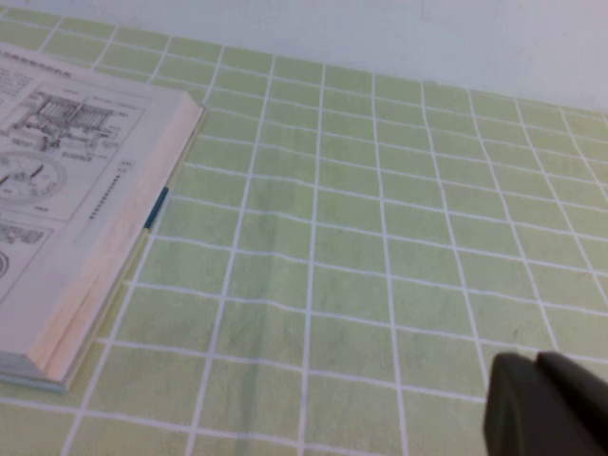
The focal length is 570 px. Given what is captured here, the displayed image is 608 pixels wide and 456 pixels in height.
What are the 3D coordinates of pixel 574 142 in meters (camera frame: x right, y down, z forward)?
(0.242, -0.087, 0.518)

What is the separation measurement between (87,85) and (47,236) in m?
0.165

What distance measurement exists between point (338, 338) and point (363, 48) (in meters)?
0.334

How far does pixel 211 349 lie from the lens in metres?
0.278

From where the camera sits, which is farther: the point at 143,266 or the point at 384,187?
the point at 384,187

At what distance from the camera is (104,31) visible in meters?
0.507

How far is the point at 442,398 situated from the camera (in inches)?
11.12

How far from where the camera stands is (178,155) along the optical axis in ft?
1.297

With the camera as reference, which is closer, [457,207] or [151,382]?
[151,382]

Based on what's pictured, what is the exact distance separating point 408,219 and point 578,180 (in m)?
0.175

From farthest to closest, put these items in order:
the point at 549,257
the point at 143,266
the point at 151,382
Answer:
1. the point at 549,257
2. the point at 143,266
3. the point at 151,382

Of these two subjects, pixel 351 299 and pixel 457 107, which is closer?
pixel 351 299

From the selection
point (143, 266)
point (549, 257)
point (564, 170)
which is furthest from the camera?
point (564, 170)

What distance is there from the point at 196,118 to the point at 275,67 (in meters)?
0.120

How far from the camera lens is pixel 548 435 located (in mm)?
84

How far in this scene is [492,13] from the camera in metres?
0.517

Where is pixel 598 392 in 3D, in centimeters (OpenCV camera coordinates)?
(4.9, 2.5, 9.7)

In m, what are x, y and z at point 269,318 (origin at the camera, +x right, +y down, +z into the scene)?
(-0.017, 0.041, 0.299)

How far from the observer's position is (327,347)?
292 mm

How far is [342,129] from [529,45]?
0.696ft

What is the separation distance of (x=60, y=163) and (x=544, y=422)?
0.323m

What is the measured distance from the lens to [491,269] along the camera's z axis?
364 millimetres

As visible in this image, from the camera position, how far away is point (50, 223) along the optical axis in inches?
12.08
